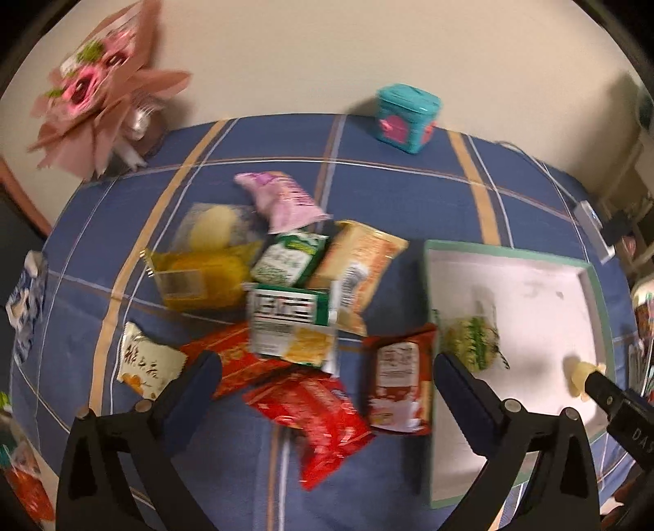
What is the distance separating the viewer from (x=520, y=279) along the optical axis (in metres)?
0.227

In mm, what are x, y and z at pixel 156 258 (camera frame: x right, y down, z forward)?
(-147, -20, 183)

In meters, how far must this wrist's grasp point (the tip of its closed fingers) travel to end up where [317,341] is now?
0.037

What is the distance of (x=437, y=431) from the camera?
16.8cm

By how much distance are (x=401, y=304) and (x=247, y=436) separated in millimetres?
178

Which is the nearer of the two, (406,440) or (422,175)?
(406,440)

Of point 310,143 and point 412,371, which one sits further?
point 310,143

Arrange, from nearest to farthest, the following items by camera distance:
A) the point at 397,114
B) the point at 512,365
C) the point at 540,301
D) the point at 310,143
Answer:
the point at 512,365 → the point at 540,301 → the point at 397,114 → the point at 310,143

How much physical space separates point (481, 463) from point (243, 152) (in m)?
0.482

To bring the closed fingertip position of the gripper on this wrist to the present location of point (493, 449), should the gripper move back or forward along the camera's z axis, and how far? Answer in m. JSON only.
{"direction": "back", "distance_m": 0.079}

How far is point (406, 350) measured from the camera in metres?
0.169

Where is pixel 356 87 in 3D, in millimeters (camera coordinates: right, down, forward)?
(52, -328, 332)

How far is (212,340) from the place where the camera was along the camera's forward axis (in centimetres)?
20.2

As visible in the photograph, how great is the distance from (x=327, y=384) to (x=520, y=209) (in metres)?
0.353

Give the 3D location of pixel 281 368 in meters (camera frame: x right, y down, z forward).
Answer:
(-0.035, 0.070, 0.190)

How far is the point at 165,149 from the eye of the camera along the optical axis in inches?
14.41

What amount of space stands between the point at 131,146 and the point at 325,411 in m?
0.481

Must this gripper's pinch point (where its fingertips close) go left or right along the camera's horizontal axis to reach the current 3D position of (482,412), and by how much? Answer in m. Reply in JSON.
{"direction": "right", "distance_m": 0.051}

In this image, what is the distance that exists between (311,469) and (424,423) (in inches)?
3.25

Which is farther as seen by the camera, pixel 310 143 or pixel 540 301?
pixel 310 143

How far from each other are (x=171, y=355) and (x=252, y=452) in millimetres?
111

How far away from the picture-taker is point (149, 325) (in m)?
0.215

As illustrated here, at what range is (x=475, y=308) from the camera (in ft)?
0.707

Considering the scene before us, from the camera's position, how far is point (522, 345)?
19.5 centimetres

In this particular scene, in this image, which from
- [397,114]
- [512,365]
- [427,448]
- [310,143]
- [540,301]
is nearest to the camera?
[427,448]

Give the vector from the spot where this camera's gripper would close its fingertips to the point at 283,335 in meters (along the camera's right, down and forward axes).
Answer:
(-0.030, 0.003, 0.041)

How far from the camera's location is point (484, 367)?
0.563 ft
